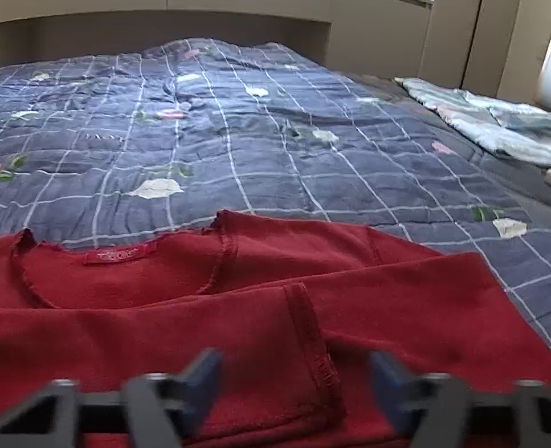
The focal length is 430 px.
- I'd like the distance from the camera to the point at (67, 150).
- 470 mm
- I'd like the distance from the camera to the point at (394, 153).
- 547 mm
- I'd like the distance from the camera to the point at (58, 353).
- 194 mm
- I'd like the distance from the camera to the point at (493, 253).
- 349 mm
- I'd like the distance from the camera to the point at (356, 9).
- 1608 mm
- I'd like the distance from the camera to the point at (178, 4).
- 1442 mm
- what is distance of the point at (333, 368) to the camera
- 188 mm
